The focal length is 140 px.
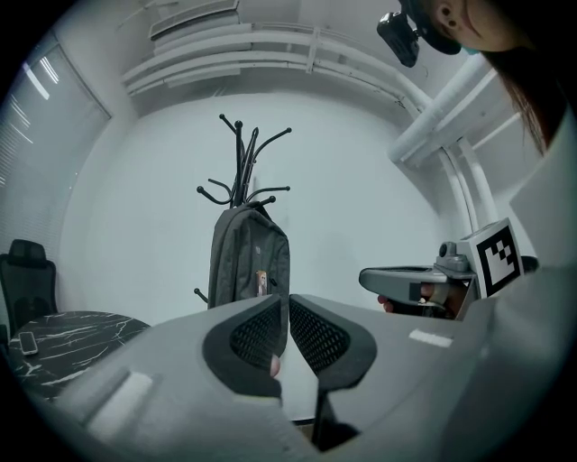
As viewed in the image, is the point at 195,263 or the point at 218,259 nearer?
the point at 218,259

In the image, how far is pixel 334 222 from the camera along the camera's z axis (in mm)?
727

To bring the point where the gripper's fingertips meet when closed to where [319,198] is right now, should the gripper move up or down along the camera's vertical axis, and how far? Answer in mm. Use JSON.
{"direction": "up", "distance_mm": 232}

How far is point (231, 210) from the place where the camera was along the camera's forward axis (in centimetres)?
30.1

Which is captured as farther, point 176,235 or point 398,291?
point 176,235

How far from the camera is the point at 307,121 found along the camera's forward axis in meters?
0.932

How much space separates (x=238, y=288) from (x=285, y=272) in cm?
21.2

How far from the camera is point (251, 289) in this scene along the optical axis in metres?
0.294

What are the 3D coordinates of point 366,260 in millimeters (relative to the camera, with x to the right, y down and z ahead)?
(440, 175, 691)

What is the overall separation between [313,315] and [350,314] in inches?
0.86

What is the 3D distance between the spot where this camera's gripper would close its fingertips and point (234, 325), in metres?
0.063

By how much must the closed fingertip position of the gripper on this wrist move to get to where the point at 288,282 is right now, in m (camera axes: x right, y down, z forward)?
(-0.008, 0.130, 0.335)

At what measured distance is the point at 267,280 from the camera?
1.255 feet

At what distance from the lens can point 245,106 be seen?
36.79 inches

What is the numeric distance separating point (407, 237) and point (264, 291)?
99.7 centimetres

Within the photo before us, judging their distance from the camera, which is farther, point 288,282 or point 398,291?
point 288,282

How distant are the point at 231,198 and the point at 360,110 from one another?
1699 mm

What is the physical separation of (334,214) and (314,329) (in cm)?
72.7

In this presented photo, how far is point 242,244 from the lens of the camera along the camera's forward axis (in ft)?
0.946

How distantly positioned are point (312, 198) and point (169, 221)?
82.4 cm

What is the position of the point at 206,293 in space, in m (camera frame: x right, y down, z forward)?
(-0.395, 0.311, 0.562)

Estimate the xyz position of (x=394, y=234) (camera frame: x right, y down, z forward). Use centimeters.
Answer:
(69.3, 3.2, 75.4)

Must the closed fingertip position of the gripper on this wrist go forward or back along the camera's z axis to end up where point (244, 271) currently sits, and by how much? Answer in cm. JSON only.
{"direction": "forward", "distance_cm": 17.2}

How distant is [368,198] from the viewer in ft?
2.612

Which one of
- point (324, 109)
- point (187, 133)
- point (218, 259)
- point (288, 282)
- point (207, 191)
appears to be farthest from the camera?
point (324, 109)

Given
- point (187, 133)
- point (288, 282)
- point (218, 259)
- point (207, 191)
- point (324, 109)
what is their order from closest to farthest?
point (218, 259) < point (288, 282) < point (207, 191) < point (187, 133) < point (324, 109)

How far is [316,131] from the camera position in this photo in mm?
908
